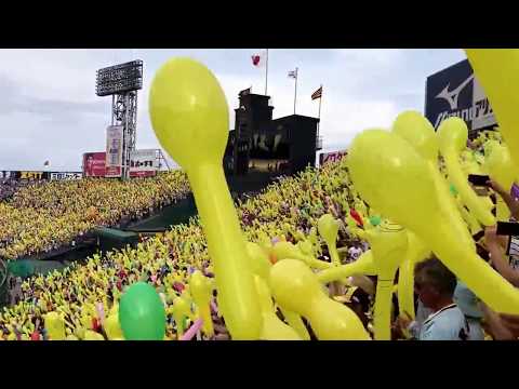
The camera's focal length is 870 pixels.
Could you tell me the width of the green balloon located at (x=142, y=313)? Approx. 0.24 meters.
Work out how far the green balloon located at (x=142, y=313) is from the camera's viewpoint. Approx. 4.65 meters.
